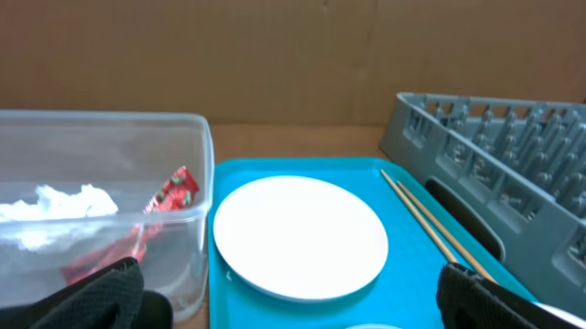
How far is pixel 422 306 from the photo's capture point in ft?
0.94

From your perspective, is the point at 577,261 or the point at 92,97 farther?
the point at 92,97

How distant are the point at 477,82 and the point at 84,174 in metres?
0.76

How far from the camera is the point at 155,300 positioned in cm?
21.2

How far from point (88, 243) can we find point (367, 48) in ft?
1.82

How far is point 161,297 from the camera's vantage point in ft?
0.71

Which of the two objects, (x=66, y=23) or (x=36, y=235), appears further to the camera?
(x=66, y=23)

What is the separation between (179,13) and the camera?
1.639 feet

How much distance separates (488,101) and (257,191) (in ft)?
1.67

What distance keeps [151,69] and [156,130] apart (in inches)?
9.67

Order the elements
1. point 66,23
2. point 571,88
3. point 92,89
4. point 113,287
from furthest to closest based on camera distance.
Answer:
1. point 571,88
2. point 92,89
3. point 66,23
4. point 113,287

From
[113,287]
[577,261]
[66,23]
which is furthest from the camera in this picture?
[66,23]

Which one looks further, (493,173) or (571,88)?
(571,88)

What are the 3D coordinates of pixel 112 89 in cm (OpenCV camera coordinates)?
(-31.8, -13.2, 53.8)

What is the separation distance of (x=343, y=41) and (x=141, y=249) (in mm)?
507

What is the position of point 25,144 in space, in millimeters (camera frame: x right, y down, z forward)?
(-285, -21, 323)

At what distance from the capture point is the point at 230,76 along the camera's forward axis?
56.7cm

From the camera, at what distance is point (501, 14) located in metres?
0.62

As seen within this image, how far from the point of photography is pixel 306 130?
2.037 feet

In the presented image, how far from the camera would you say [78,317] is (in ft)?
0.22

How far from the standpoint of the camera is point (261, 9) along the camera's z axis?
1.705 ft

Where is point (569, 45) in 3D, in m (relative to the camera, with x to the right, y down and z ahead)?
(0.623, -0.270, 0.693)

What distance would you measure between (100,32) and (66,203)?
13.12 inches
